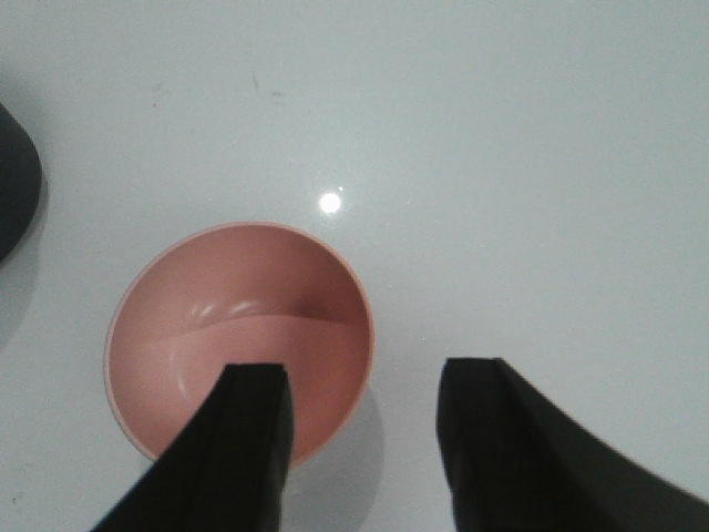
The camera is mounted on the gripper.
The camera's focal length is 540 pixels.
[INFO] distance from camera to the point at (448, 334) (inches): 13
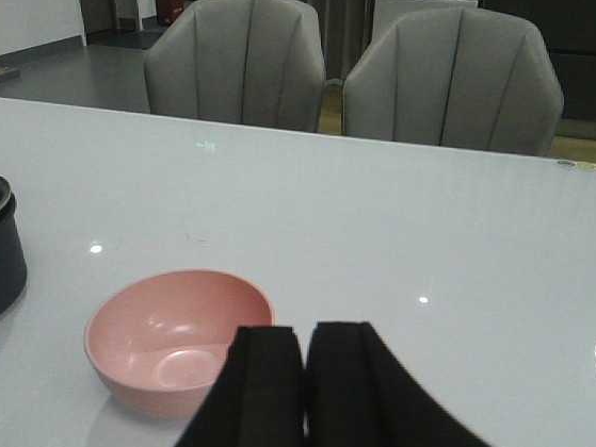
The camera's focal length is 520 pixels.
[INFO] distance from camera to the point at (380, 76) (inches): 48
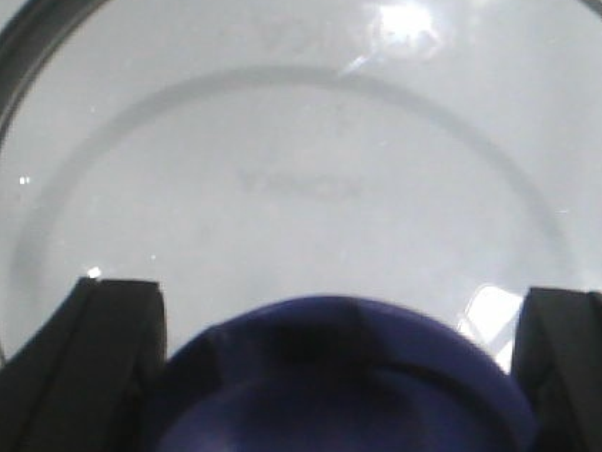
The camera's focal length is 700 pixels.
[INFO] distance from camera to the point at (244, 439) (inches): 4
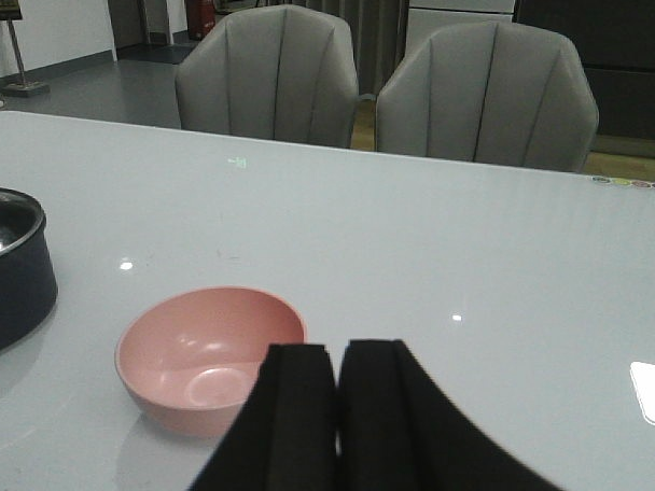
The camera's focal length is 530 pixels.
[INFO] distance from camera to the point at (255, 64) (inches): 54
